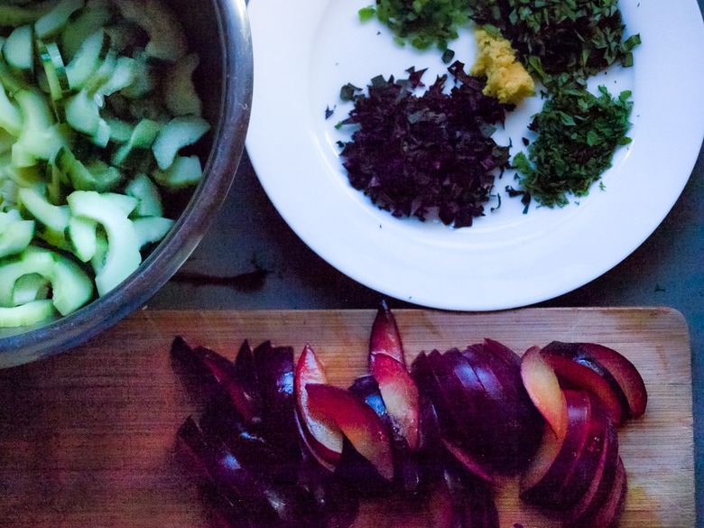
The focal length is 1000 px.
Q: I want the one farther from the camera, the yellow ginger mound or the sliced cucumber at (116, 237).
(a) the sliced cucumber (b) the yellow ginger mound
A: (b) the yellow ginger mound
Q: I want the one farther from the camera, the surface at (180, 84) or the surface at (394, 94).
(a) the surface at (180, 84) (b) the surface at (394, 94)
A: (b) the surface at (394, 94)
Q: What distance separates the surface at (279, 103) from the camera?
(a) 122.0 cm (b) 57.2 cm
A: (b) 57.2 cm
